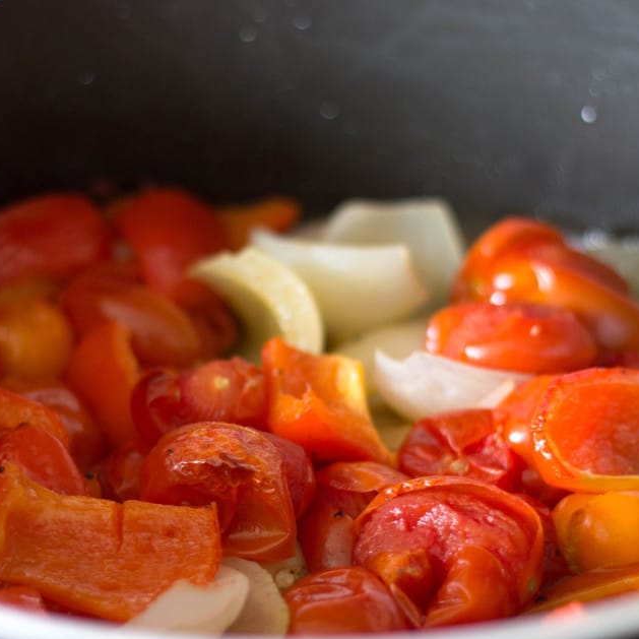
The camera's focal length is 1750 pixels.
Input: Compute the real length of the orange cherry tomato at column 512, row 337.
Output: ~3.5cm
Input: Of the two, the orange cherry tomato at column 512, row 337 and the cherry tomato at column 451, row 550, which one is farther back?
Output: the orange cherry tomato
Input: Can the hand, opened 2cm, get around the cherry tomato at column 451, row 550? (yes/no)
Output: no
